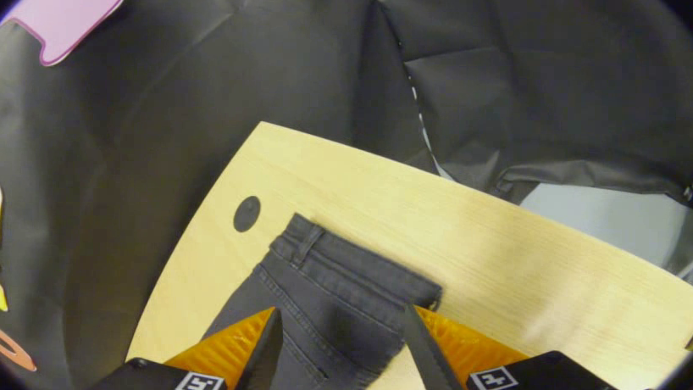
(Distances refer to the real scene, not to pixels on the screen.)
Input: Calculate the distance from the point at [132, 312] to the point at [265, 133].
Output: 50.1 cm.
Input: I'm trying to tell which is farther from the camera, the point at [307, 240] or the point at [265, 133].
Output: The point at [265, 133].
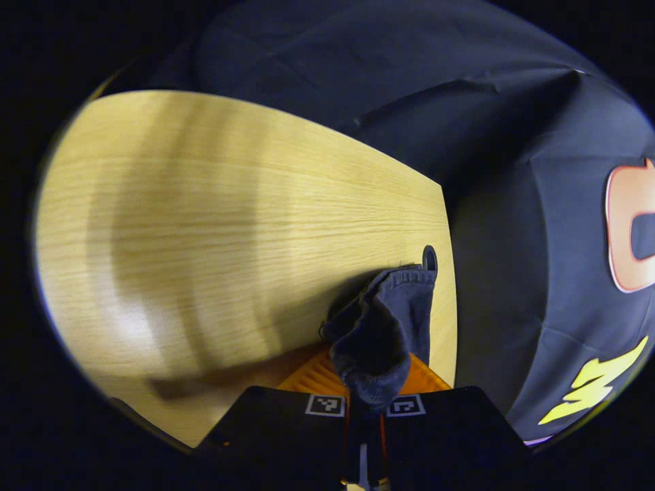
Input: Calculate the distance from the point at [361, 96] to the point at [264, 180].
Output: 41.0 cm.
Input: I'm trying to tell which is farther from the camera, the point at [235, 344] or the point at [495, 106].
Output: The point at [495, 106].
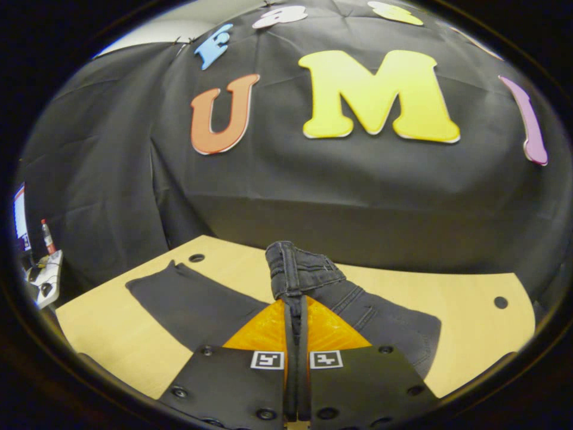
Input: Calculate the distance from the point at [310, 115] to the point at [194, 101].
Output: 48.9 cm.
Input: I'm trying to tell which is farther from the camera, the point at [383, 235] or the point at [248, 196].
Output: The point at [248, 196].
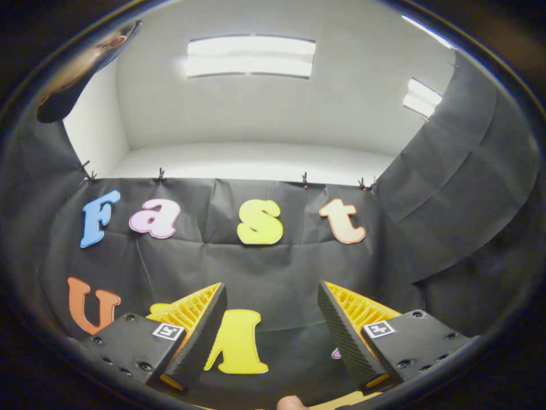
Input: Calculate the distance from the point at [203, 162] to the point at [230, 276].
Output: 184.6 cm.
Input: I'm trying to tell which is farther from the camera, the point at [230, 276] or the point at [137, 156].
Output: The point at [137, 156].
